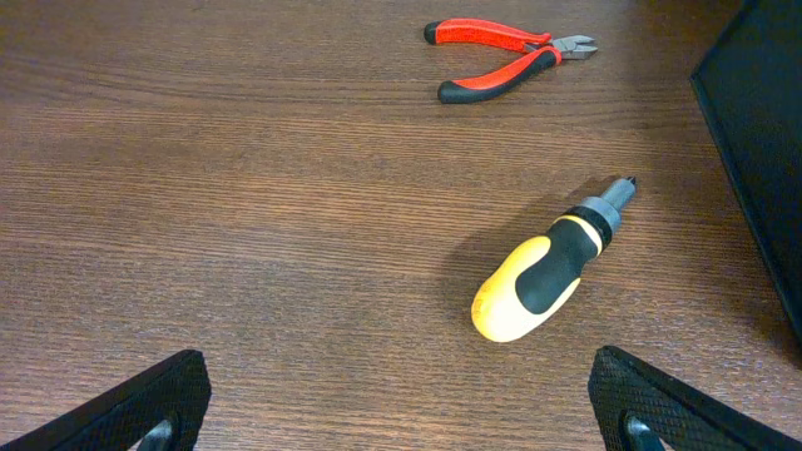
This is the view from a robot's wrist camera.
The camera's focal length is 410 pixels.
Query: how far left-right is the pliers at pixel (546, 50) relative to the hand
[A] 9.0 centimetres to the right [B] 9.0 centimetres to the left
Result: A
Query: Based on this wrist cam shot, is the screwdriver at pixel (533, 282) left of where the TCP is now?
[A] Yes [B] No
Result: B
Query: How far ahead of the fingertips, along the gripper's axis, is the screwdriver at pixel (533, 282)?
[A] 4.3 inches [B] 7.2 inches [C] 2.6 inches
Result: C
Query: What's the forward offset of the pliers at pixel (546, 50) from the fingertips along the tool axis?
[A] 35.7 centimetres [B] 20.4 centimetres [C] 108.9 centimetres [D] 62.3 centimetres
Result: B
